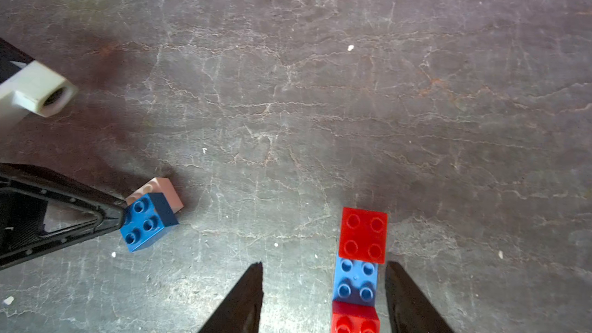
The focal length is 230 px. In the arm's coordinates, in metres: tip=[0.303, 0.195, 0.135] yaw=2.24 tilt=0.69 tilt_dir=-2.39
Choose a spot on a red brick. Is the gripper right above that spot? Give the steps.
Red brick: pixel (362, 235)
Where the gripper would land: (330, 237)
Gap right in the image ~ 0.025 m
Gap up in the image ~ 0.009 m
Image right, in the arm's axes = (cos(yaw), sin(yaw)) = (cos(2.24), sin(2.24)) = (-0.620, 0.784)
Image up, in the arm's axes = (-sin(yaw), cos(yaw)) = (-0.784, -0.620)
Move = gap right * image right + gap up * image up = 0.025 * (-0.620, 0.784) + 0.009 * (-0.784, -0.620) = (-0.023, 0.014) m
New position = tip + move = (0.303, 0.195) + (-0.023, 0.014) = (0.280, 0.209) m
Length of the move = sqrt((-0.023)**2 + 0.014**2) = 0.027 m
Lined up (within 0.02 m)? 0.027 >= 0.02, so no
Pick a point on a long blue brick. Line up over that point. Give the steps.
Long blue brick: pixel (355, 282)
Where the gripper would land: (330, 237)
Gap right in the image ~ 0.021 m
Gap up in the image ~ -0.025 m
Image right, in the arm's axes = (cos(yaw), sin(yaw)) = (cos(2.24), sin(2.24)) = (-0.620, 0.784)
Image up, in the arm's axes = (-sin(yaw), cos(yaw)) = (-0.784, -0.620)
Move = gap right * image right + gap up * image up = 0.021 * (-0.620, 0.784) + (-0.025) * (-0.784, -0.620) = (0.007, 0.032) m
New position = tip + move = (0.303, 0.195) + (0.007, 0.032) = (0.310, 0.227) m
Length of the move = sqrt(0.007**2 + 0.032**2) = 0.033 m
Lined up before the move (within 0.02 m)? 0.033 >= 0.02, so no
